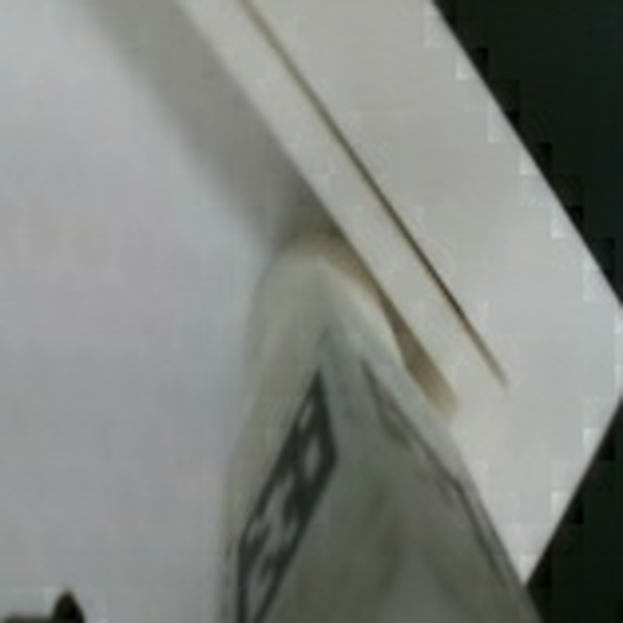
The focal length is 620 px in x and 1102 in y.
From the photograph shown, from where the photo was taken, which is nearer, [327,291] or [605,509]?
[327,291]

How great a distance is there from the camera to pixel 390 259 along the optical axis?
0.395 ft

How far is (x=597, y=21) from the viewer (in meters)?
0.145

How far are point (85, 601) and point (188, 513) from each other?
0.095 feet

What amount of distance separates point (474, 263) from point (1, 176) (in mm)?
102

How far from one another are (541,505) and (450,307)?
3.2 cm

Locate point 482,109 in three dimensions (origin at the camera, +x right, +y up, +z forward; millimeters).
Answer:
(32, 21, 117)

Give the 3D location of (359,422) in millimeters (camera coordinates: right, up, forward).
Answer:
(6, -8, 77)

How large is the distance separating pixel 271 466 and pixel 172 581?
2.88 inches

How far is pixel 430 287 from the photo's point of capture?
0.122 metres

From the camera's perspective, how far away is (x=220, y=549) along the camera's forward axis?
0.510 feet

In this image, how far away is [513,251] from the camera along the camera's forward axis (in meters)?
0.122

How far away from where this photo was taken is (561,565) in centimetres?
16.6

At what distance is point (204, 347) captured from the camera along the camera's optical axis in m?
0.147

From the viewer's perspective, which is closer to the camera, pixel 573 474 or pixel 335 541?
pixel 335 541

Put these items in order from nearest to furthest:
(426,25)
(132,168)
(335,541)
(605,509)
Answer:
(335,541) → (426,25) → (132,168) → (605,509)

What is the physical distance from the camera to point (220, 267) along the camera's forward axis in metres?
0.145

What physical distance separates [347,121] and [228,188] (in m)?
0.037

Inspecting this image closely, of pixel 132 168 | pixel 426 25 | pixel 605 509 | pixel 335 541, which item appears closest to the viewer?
pixel 335 541

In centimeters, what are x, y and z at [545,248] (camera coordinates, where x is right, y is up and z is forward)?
(4.5, 0.7, 12.3)

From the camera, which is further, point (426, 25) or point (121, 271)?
point (121, 271)

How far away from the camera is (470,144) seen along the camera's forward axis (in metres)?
0.118

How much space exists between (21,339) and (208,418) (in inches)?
1.72
